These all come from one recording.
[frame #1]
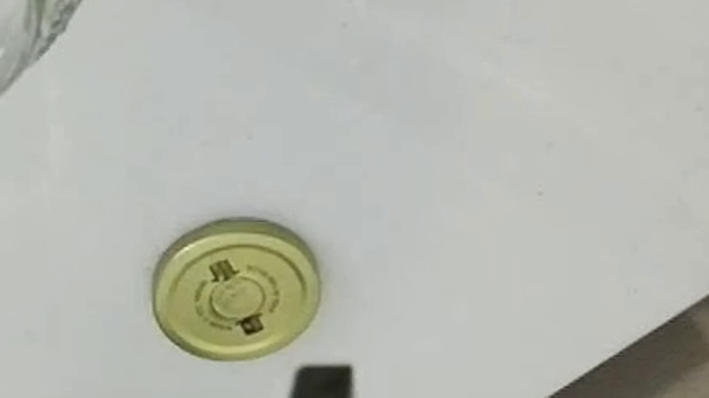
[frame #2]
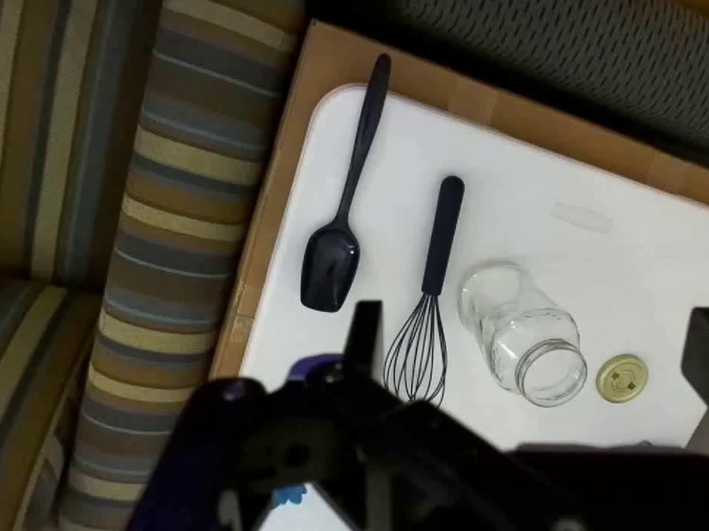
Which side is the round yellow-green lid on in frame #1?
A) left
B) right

A) left

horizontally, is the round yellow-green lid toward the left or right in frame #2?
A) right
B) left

A) right

